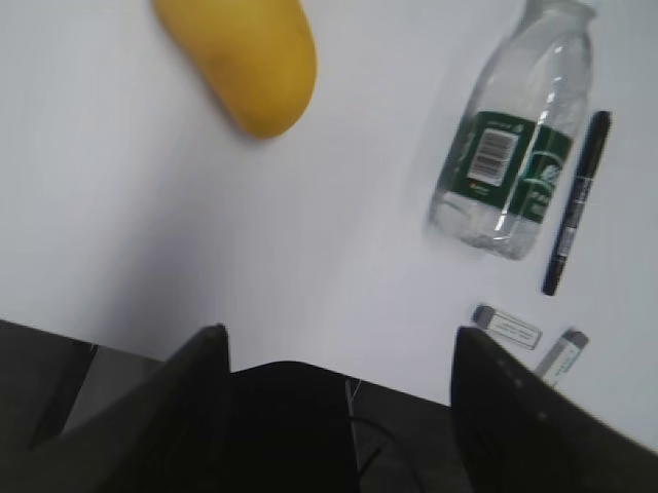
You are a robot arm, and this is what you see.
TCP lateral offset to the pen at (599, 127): Right: 19 cm
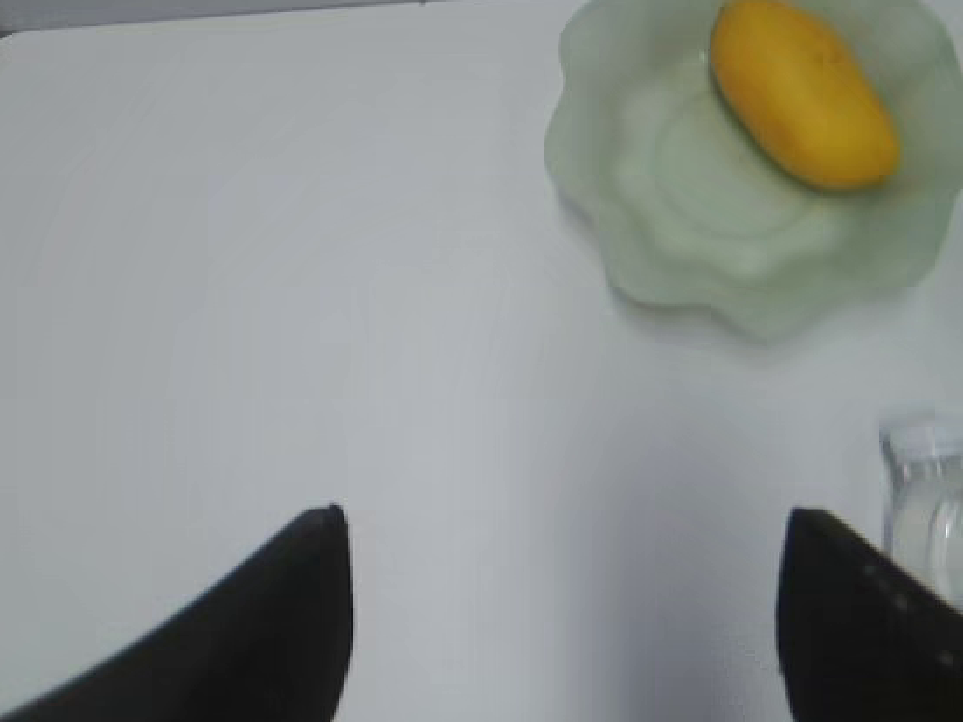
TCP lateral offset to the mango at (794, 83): Right: 12 cm
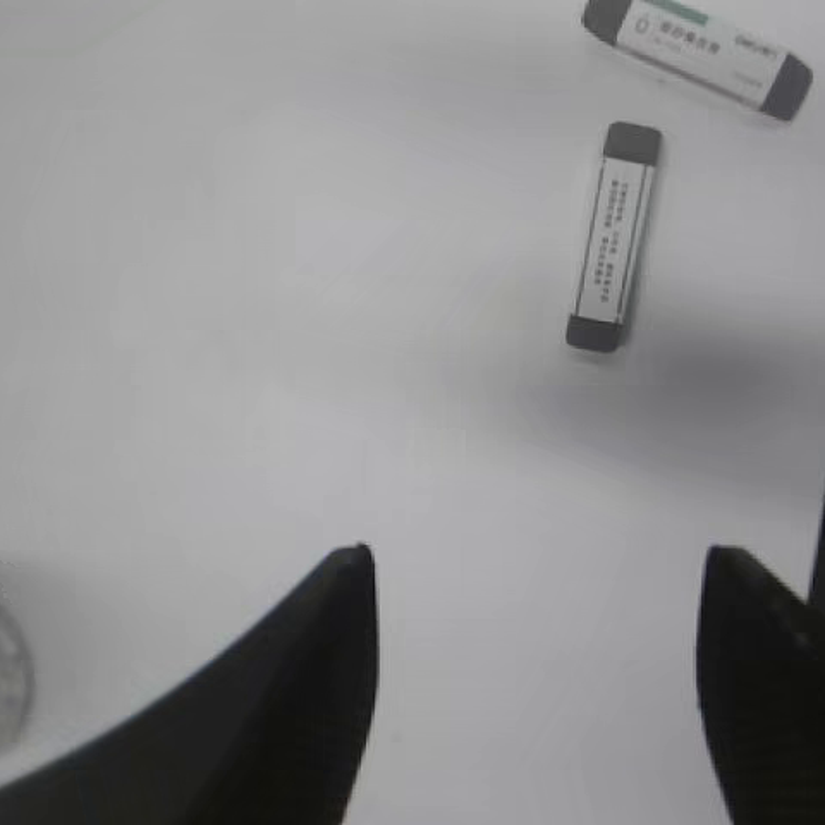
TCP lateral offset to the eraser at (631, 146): Right: 3 cm
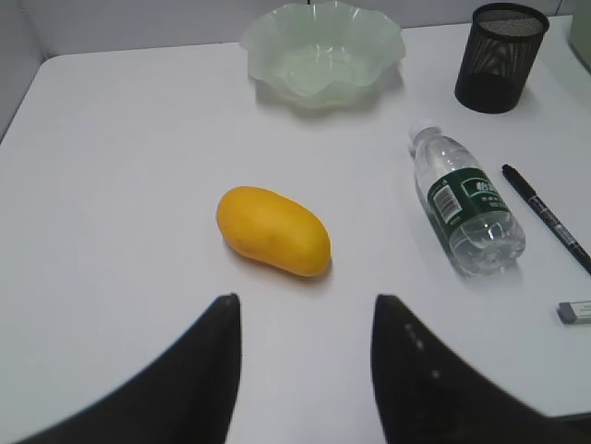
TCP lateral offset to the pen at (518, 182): Right: 23 cm
